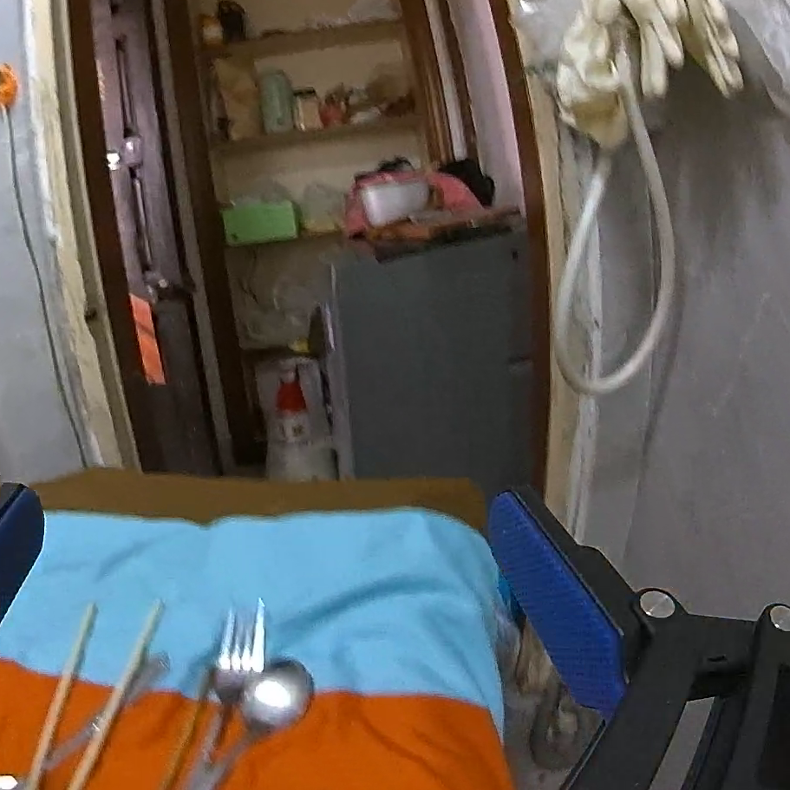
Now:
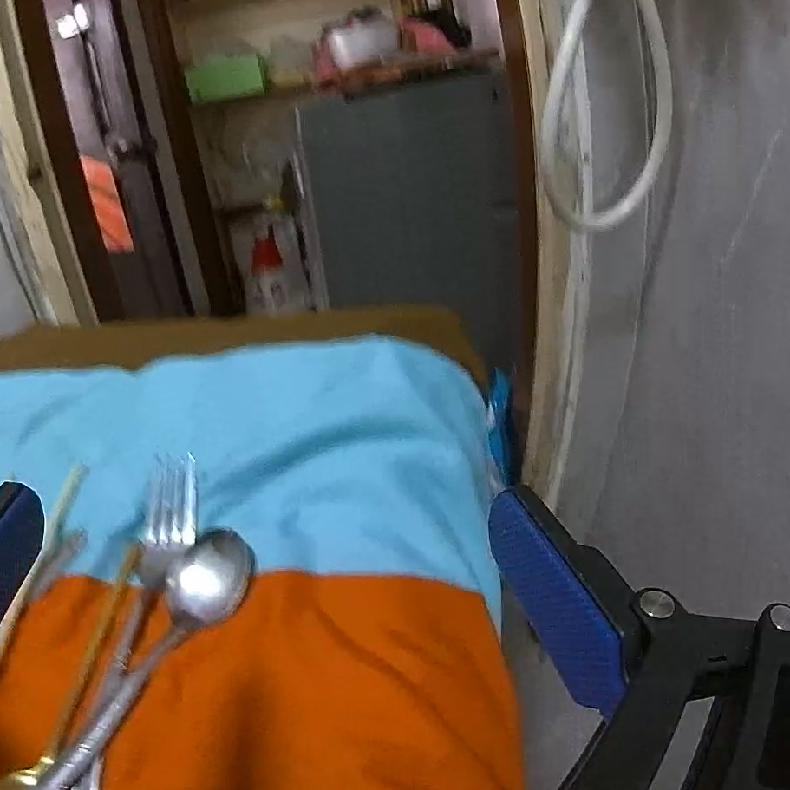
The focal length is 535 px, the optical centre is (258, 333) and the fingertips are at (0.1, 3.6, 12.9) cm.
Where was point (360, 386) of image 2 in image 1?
[397, 550]
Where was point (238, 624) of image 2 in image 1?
[301, 730]
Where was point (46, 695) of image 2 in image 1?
[141, 781]
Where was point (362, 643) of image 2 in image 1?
[398, 742]
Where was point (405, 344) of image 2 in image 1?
[433, 515]
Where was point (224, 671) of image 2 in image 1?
[290, 764]
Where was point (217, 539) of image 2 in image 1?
[284, 667]
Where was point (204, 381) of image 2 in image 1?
[267, 539]
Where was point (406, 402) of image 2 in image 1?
[433, 563]
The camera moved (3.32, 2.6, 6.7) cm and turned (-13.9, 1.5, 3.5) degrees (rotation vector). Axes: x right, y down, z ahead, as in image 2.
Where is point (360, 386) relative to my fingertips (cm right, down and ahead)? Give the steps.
Same point in image 1: (397, 550)
Lens distortion: too large to triangulate
Depth ≈ 27.6 cm
Right of the camera = (x - centre x) * depth / focal length = (360 - 258) * 27.6 / 535 = 5.3 cm
Down from the camera = (y - centre y) * depth / focal length = (386 - 333) * 27.6 / 535 = 2.7 cm
Offset = (right, down, depth) - fingertips = (5.3, 2.7, 27.6) - (0.1, 3.6, 12.9) = (5.2, -0.9, 14.7) cm
Would closing now pinch that exact spot? no
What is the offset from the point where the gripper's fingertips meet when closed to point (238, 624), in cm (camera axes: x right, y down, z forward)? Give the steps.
Same point in image 1: (301, 730)
Lens distortion: too large to triangulate
Depth ≈ 18.4 cm
Right of the camera ≈ -0.8 cm
Down from the camera ≈ 11.2 cm
Offset = (right, down, depth) - fingertips = (-0.8, 11.2, 18.4) - (0.1, 3.6, 12.9) = (-0.9, 7.6, 5.5) cm
Would closing now pinch that exact spot? no
